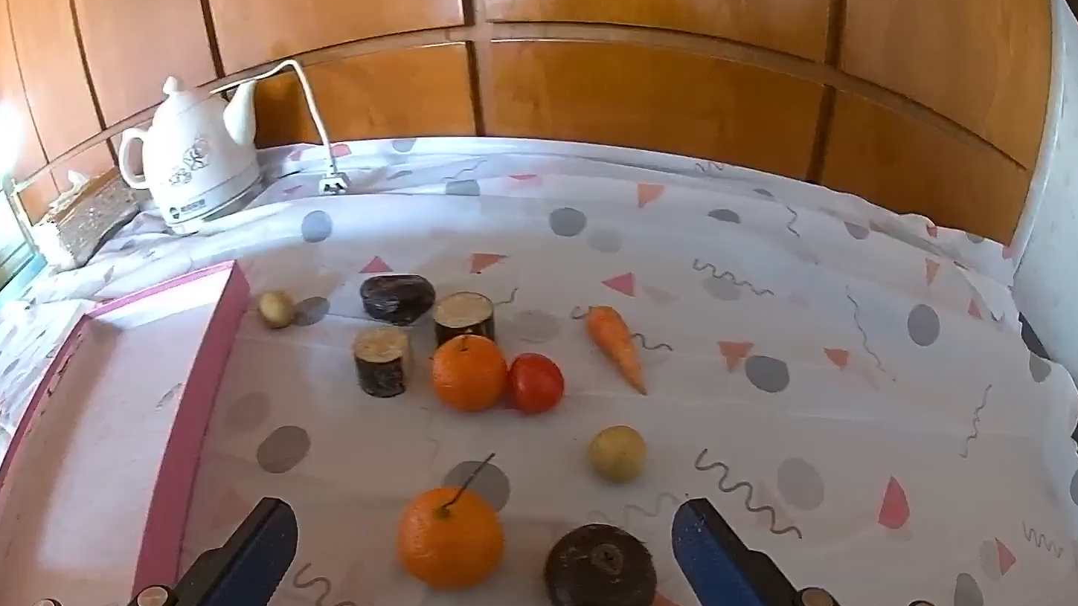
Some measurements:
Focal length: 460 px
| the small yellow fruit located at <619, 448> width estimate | 1 in |
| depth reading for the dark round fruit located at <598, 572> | 6 in |
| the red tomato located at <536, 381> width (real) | 1 in |
